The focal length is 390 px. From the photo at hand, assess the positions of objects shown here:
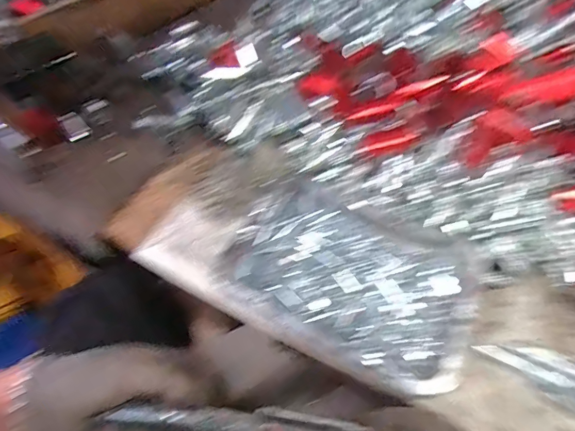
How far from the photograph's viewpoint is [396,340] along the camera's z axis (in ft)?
1.275

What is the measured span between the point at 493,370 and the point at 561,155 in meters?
0.277

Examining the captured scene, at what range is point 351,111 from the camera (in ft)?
1.718

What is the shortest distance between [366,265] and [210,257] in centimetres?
17.6

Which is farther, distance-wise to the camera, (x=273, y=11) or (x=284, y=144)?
(x=273, y=11)

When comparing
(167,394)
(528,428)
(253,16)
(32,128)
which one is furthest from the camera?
(253,16)

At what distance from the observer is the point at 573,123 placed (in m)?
0.523

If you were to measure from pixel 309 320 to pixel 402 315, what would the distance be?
9.8cm

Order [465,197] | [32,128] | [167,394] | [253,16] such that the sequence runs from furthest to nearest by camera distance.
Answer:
[253,16], [32,128], [465,197], [167,394]

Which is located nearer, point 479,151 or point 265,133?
point 479,151

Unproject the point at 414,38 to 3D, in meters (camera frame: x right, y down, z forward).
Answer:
(0.238, -0.332, 0.731)

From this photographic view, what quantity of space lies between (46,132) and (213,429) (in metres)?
0.466

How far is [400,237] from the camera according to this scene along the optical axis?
46.0cm

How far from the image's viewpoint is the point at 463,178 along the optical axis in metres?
0.457

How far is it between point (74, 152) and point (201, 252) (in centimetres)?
23.1

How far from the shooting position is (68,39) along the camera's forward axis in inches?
22.81

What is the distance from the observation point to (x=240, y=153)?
21.28 inches

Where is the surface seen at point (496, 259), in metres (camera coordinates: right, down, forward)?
(0.236, 0.049, 0.441)

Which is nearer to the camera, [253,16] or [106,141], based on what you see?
[106,141]

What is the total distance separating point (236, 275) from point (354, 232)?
0.485ft

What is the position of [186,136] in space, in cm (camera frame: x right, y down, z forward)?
(-14.0, -10.9, 54.1)

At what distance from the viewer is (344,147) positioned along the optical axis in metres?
0.507

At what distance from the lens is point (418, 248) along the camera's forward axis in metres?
0.454
